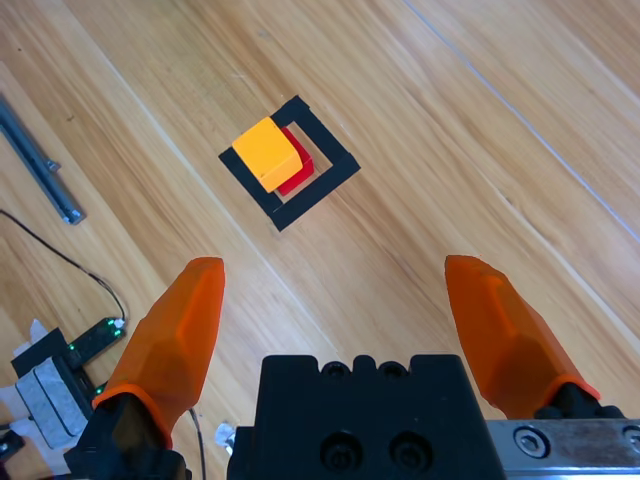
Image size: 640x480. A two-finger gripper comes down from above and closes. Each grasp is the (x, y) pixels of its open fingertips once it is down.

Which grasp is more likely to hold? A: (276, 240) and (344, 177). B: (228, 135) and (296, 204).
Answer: B

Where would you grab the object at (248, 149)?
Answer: [[242, 183], [298, 140]]

